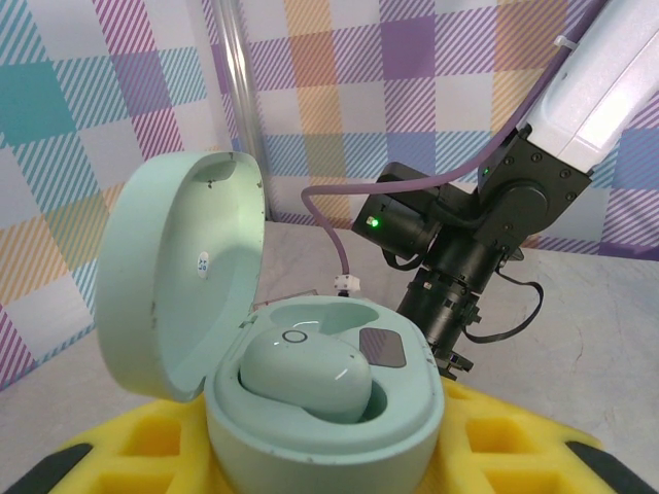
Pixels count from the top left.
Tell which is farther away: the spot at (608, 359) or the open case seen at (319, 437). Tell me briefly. The spot at (608, 359) is further away.
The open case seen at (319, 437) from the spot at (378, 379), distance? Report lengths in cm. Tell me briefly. Best guess: 1.8 cm.
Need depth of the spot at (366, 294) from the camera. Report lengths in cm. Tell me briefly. It's about 56.3 cm away.
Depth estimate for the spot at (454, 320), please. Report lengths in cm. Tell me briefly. Roughly 32.9 cm from the viewpoint.
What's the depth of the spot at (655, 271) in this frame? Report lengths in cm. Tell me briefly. Close to 52.6 cm.
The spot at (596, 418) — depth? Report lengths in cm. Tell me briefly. The spot at (596, 418) sits about 34.7 cm away.
